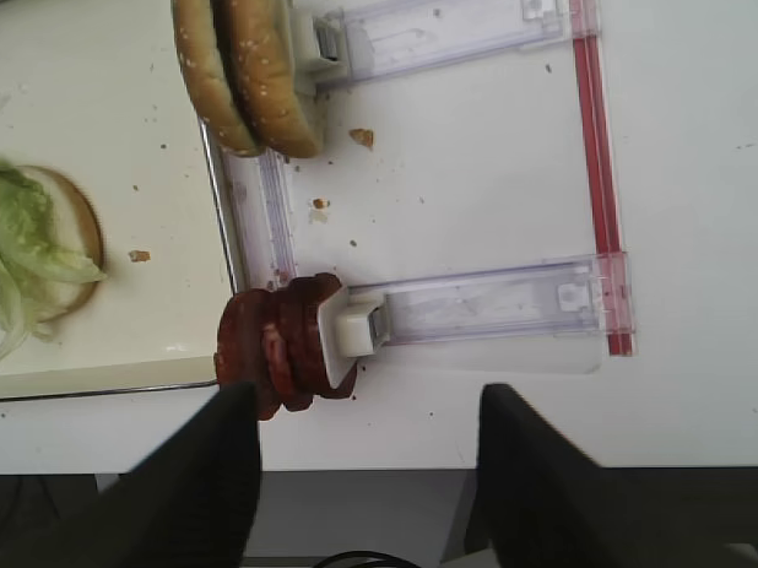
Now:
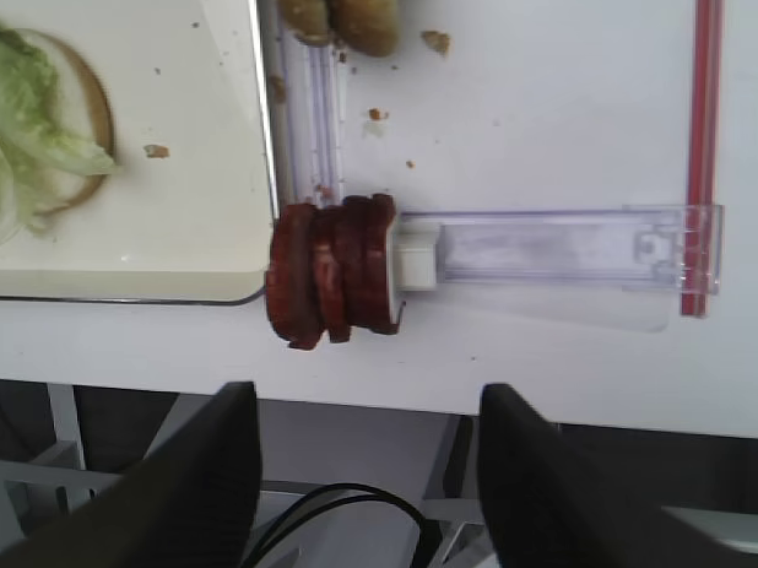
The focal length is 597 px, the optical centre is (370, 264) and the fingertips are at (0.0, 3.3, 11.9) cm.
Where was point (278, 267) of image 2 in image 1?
[225, 349]
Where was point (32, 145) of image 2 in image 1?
[32, 263]
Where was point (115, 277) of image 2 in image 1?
[114, 370]
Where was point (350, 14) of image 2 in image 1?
[267, 130]
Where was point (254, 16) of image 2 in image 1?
[205, 136]
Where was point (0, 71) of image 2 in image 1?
[3, 204]
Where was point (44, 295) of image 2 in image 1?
[50, 393]
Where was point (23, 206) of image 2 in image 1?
[29, 316]
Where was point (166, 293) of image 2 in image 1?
[157, 380]
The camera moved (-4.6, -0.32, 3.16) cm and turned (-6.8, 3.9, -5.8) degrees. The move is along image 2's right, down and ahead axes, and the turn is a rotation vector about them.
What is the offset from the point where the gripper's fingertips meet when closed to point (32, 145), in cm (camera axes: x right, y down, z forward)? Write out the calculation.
Match in image 1: (32, 263)
Lens distortion: small
With the camera's turn undone = (32, 263) rotated by (6.8, -3.9, 5.8) degrees = (-22, 152)
Shift in x = -22 − 32 = -54 px
Pixels from centre = -22 − 370 = -392 px
Depth = (focal length × move right − pixels from centre × move ahead) / shift = (597 × (-4.6) − (-392) × 3.16) / (-54) = (-2746.2 − (-1238.72)) / (-54) = -1507.48 / (-54) = 27.9 cm
Right of the camera ≈ -15.6 cm
Down from the camera ≈ -5.5 cm
Offset = (right, down, depth) − fingertips = (-15.6, -5.5, 27.9) − (0.0, 3.3, 11.9) = (-15.6, -8.8, 16.0) cm
Is that point where the fingertips would close? no
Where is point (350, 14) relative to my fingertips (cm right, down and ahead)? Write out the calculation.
Match in image 1: (267, 130)
Lens distortion: small
With the camera's turn undone = (267, 130) rotated by (6.8, -3.9, 5.8) degrees = (239, 38)
Shift in x = 239 − 350 = -111 px
Pixels from centre = 239 − 370 = -131 px
Depth = (focal length × move right − pixels from centre × move ahead) / shift = (597 × (-4.6) − (-131) × 3.16) / (-111) = (-2746.2 − (-413.96)) / (-111) = -2332.24 / (-111) = 21.0 cm
Right of the camera = (x − centre x) × depth / focal length = (350 − 370) × 21.0 / 597 = -0.7 cm
Down from the camera = (y − centre y) × depth / focal length = (14 − 264) × 21.0 / 597 = -8.8 cm
Offset = (right, down, depth) − fingertips = (-0.7, -8.8, 21.0) − (0.0, 3.3, 11.9) = (-0.7, -12.1, 9.1) cm
Is that point where the fingertips would close? no
